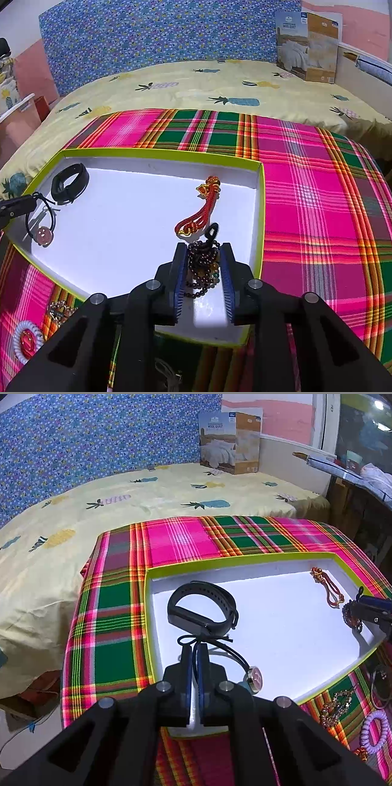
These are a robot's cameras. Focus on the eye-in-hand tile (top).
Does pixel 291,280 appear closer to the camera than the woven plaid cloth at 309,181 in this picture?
Yes
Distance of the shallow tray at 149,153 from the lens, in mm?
~192 millimeters
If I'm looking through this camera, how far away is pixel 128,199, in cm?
~18.5 centimeters
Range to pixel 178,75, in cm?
~86.6 centimeters
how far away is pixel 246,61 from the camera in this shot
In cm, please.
~107.2 centimeters
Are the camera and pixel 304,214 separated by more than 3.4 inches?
Yes
